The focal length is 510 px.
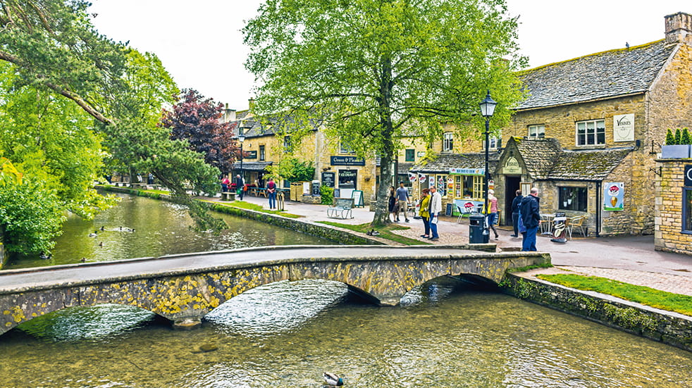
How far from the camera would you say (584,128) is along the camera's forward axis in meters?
23.5

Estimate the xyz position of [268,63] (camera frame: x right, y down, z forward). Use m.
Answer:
(-3.22, -5.44, 21.28)

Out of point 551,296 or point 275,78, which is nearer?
point 551,296

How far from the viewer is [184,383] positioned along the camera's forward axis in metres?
8.39

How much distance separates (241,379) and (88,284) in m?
3.74

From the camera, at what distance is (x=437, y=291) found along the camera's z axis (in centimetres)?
1452

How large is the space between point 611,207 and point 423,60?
9.84 metres

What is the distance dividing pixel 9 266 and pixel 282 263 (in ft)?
32.7

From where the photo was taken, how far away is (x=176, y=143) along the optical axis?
1465 centimetres

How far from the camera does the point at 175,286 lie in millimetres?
10781

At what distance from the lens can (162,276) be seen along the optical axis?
1060cm

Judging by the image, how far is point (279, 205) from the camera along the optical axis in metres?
33.1

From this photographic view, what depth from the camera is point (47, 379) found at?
8414 millimetres

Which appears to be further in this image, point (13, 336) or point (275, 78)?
point (275, 78)

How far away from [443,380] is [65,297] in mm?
7173

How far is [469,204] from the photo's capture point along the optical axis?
86.1 feet

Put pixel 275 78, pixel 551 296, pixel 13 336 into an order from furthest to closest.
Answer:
pixel 275 78 → pixel 551 296 → pixel 13 336

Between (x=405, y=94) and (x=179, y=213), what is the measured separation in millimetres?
19737

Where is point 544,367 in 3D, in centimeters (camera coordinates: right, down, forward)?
(354, 311, 911)

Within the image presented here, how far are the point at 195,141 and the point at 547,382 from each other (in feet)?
125

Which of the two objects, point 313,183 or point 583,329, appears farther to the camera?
point 313,183

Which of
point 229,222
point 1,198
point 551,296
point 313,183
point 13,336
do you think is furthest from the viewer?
point 313,183

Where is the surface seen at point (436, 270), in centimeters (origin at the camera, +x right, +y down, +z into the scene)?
(239, 203, 1346)
